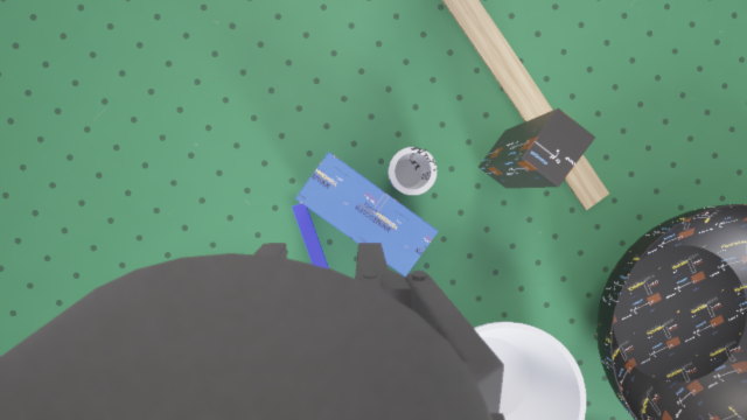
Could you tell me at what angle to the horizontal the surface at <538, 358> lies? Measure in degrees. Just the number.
57
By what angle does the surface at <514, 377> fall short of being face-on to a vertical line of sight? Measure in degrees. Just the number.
0
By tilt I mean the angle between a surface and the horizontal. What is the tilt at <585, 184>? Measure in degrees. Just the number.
0
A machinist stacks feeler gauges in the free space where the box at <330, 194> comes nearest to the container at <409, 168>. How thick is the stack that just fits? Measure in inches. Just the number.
0.4
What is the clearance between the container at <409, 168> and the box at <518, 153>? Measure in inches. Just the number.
1.9
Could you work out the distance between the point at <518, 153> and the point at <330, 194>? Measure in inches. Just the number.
5.9
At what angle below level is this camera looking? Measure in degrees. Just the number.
87
